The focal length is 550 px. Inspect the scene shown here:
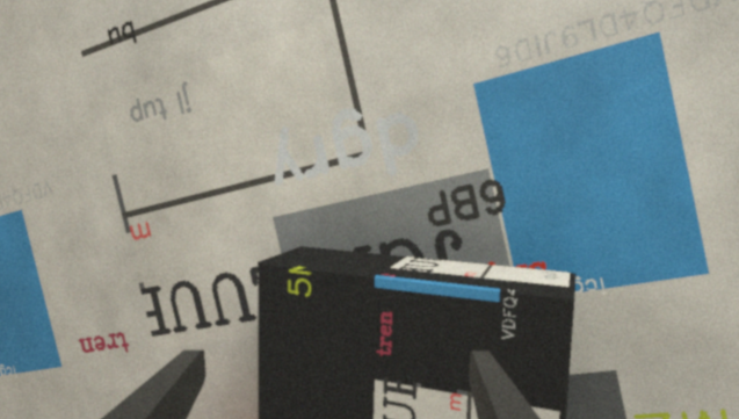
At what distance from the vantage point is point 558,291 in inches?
7.05

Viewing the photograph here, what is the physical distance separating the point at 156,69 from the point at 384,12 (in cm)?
11.5

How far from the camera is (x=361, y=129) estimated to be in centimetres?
23.1

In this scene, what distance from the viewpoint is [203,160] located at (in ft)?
0.858

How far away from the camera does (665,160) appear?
0.190 m

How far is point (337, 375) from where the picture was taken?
0.207m

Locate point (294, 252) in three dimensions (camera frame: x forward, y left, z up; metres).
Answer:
(0.233, 0.031, -0.018)

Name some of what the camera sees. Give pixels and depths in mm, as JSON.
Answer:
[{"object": "box", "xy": [398, 363], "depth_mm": 197}]

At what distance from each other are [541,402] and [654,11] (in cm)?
14.0

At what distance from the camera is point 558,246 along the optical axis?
0.680ft

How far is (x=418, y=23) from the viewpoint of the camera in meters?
0.217

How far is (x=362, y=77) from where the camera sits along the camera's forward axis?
228 millimetres

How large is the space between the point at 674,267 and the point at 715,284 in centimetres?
1.4

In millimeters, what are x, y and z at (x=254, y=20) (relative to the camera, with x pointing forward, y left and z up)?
(244, 50, 82)
